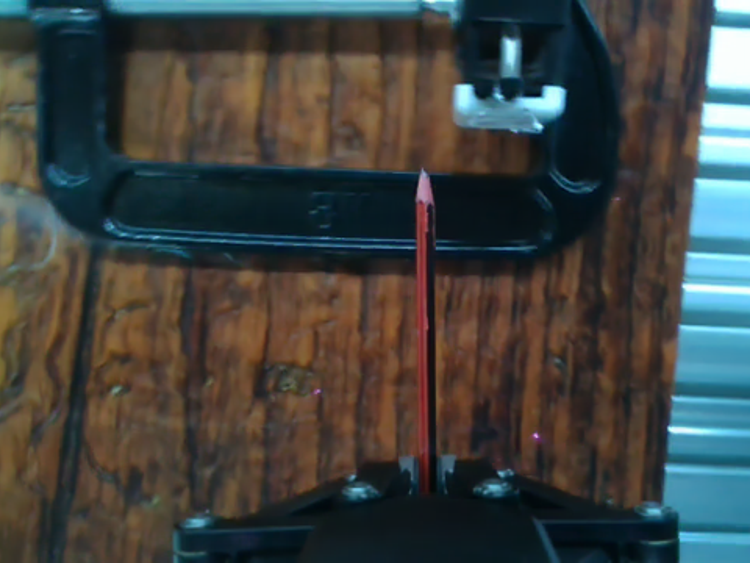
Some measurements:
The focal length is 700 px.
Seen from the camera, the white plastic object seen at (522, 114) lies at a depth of 0.294 m.
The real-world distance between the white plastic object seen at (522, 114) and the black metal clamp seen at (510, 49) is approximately 0.028 m.
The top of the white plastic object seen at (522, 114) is 0.086 m above the table.
